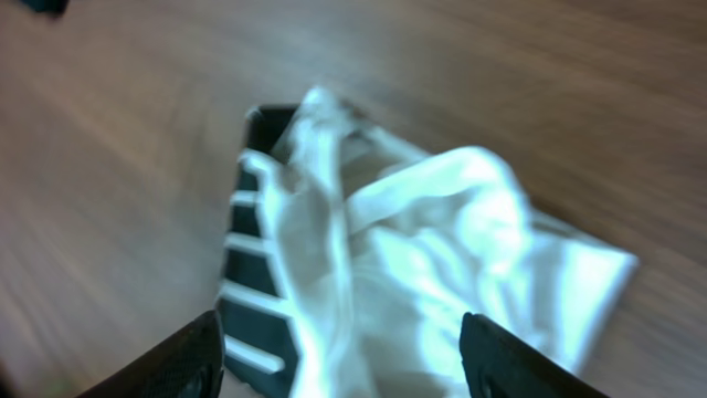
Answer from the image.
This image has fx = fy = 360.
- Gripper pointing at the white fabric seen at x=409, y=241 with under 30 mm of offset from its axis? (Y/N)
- N.
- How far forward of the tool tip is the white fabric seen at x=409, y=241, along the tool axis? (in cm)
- Approximately 10.0 cm.
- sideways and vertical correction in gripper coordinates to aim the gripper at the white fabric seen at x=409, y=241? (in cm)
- Right by 3.2 cm / down by 3.4 cm.
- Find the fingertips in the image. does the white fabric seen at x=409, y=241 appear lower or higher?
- Higher.
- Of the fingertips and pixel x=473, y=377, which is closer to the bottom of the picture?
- Pixel x=473, y=377.
